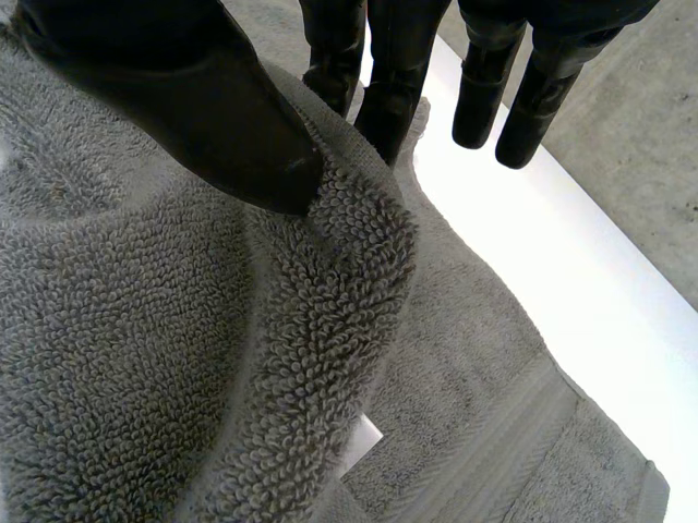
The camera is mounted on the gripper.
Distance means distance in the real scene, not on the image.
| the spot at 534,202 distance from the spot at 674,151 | 9.1 inches. |
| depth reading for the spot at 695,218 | 20.6 inches. |
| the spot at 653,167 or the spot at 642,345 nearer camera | The spot at 642,345. |
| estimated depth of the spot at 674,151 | 20.9 inches. |
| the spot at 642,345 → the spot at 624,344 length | 1.3 inches. |
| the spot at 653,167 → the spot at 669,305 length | 7.2 inches. |
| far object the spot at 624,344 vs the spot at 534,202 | The spot at 534,202. |
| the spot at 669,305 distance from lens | 19.3 inches. |
